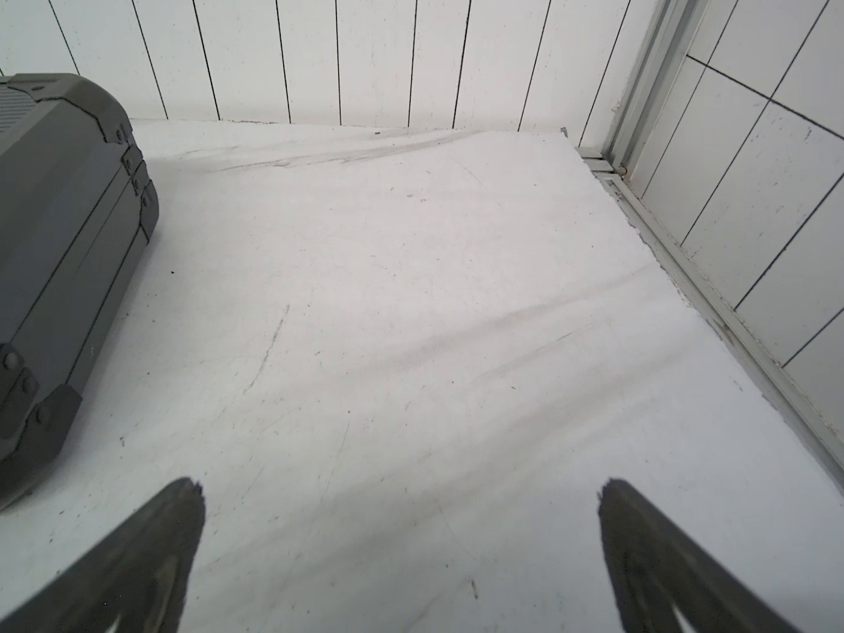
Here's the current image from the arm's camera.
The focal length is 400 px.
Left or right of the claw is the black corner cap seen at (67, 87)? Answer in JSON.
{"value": "left"}

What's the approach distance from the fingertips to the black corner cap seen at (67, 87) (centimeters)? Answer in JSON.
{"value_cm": 18.0}

